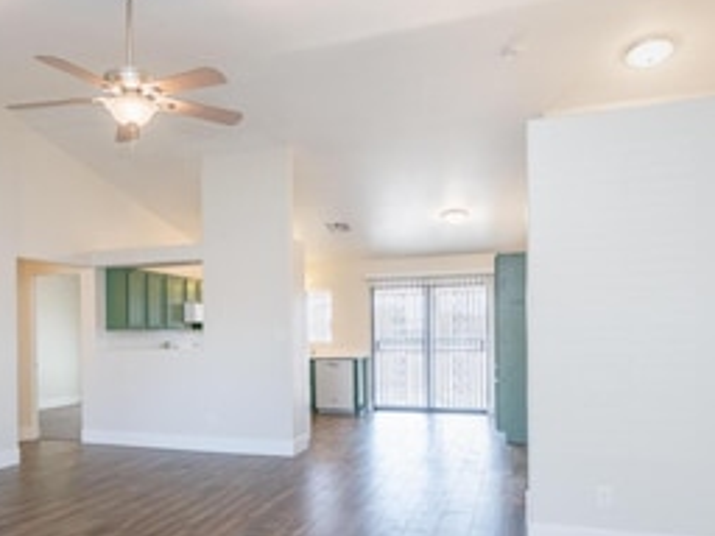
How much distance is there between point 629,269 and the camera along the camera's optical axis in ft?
11.8

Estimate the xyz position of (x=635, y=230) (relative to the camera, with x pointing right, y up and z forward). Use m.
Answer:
(1.48, 0.18, 3.59)

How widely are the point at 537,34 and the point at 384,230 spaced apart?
4189mm

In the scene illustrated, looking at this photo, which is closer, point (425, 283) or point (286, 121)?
point (286, 121)

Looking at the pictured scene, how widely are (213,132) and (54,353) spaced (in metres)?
6.00

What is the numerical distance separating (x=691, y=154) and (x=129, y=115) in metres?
2.98

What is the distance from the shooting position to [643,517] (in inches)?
136

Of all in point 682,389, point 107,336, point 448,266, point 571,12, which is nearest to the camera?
point 682,389

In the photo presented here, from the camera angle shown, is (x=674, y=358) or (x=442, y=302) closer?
(x=674, y=358)

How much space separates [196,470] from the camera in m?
5.38

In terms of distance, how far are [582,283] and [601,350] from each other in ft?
1.28

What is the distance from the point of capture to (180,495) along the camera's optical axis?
455 centimetres

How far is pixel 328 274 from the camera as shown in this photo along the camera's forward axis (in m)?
10.1

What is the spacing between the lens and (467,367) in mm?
9653

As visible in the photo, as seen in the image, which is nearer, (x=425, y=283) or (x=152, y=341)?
(x=152, y=341)

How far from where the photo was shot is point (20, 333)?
23.4 feet

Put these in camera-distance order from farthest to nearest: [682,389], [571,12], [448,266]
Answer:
[448,266]
[571,12]
[682,389]

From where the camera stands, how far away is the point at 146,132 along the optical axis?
6137 millimetres

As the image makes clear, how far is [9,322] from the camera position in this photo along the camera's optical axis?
18.3ft

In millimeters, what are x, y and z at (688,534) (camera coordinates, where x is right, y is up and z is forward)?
(1752, -1462, 3396)

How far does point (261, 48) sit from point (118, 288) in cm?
369

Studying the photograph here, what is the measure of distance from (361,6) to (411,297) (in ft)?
21.2

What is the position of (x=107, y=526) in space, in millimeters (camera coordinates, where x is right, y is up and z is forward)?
(-1689, -1735, 3782)
